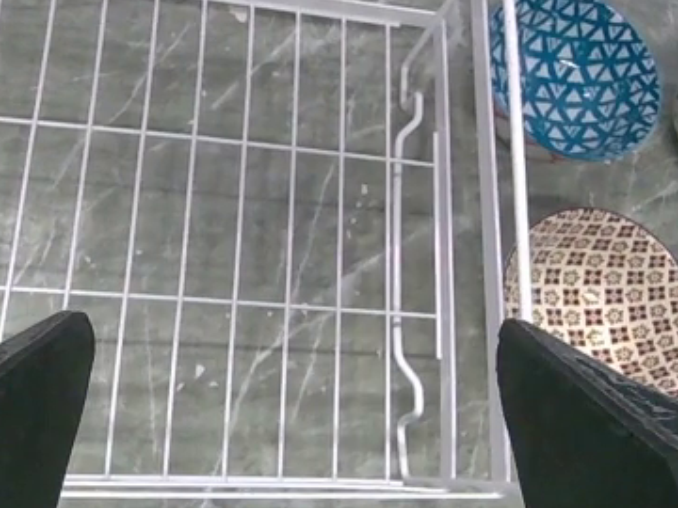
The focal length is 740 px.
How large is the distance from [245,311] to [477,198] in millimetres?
162

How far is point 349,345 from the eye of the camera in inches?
16.23

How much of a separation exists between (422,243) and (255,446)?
153 mm

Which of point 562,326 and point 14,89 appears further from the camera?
point 562,326

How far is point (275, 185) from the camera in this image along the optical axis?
42.6cm

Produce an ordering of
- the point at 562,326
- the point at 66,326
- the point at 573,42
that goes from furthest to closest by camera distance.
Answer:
the point at 573,42 → the point at 562,326 → the point at 66,326

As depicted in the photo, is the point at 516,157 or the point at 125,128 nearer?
the point at 516,157

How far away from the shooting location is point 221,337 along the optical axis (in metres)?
0.39

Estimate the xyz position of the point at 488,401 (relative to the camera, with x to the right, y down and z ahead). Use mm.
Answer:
(84, 83, 424)

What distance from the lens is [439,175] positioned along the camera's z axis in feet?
1.50

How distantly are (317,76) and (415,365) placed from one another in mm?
185

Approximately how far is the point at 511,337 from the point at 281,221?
29.3 cm

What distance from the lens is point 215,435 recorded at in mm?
379

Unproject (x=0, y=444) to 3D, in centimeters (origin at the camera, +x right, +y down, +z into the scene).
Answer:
(-4.9, 2.8, 10.5)

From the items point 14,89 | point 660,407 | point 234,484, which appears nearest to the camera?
point 660,407

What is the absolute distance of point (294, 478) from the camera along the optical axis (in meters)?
0.38

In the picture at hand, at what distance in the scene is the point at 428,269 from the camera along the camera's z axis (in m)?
0.44

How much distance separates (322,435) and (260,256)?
10.3 cm

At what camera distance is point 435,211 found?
0.45 meters

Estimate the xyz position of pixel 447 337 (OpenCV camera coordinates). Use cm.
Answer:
(6.2, 4.8, 43.0)

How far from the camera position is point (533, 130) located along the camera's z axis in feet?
1.56

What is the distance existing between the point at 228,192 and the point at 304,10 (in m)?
0.14
